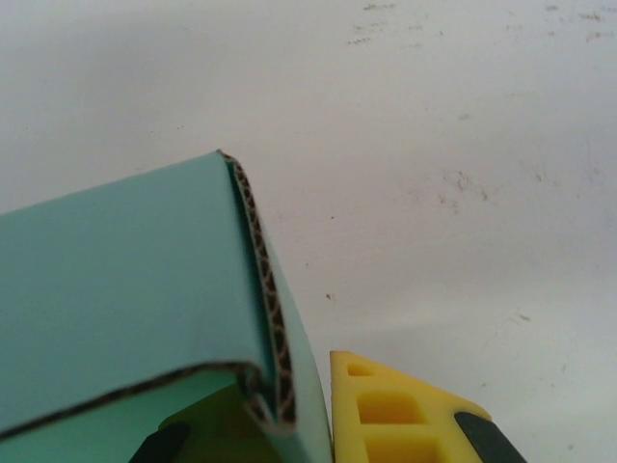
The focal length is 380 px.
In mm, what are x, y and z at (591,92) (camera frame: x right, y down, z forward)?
(176, -87, 233)

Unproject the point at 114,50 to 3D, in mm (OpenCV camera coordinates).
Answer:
(-127, -116, 241)

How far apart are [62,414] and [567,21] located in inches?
13.48

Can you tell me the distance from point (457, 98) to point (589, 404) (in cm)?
17.9

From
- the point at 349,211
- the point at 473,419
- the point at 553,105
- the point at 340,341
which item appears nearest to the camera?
the point at 473,419

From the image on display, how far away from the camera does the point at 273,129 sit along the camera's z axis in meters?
0.225

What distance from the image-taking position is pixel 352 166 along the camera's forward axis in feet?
0.715

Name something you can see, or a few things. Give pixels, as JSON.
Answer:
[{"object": "paper box", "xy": [126, 280]}]

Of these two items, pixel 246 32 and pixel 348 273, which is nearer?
pixel 348 273

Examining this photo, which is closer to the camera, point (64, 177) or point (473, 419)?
point (473, 419)

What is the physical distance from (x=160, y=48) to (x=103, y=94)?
4.6 cm

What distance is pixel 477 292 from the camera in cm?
19.7

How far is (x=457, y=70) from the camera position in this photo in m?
0.237

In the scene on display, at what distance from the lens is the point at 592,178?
0.709 ft

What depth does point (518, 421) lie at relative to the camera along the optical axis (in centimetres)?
17.9

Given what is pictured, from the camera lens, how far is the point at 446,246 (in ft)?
0.671

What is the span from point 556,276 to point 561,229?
28 millimetres

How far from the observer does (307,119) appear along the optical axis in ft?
0.744
